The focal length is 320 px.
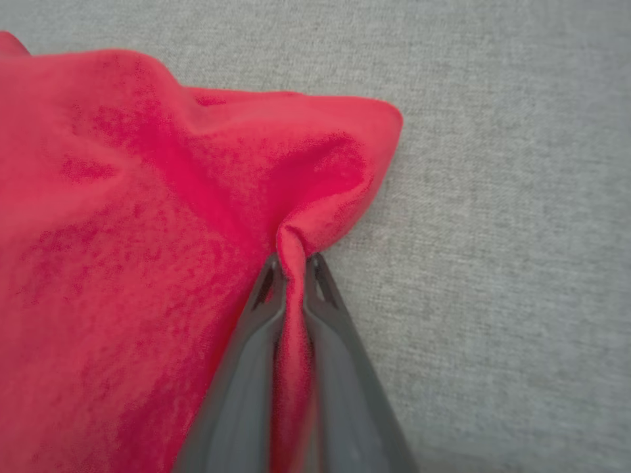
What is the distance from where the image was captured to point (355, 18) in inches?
5.59

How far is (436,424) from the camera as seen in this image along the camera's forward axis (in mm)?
87

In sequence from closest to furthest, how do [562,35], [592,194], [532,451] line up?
[532,451] → [592,194] → [562,35]

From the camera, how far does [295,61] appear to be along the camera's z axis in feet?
0.442

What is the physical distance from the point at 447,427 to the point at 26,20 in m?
0.293

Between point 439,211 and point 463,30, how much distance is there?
0.083 metres

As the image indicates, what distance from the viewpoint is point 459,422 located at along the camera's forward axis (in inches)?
3.44

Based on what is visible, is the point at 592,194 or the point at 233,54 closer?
the point at 592,194

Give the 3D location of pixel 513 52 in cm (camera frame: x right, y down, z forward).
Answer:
(7.5, -7.0, 12.8)

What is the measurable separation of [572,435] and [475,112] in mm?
100

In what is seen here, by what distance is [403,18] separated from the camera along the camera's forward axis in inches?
5.52

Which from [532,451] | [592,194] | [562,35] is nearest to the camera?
[532,451]

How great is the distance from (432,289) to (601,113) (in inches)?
3.43

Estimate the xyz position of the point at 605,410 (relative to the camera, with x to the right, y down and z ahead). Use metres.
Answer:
(0.074, 0.044, 0.086)

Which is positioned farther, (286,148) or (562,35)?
(562,35)

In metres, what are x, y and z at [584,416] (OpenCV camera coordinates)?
(0.068, 0.046, 0.086)

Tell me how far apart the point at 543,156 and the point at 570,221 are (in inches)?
0.91

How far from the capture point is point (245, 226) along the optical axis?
96 mm

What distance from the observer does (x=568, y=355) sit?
0.091 metres

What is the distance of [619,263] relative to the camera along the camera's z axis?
3.84 inches

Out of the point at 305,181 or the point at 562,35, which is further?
the point at 562,35

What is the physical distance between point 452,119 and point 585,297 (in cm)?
6.8

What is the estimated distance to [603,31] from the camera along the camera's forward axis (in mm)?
131
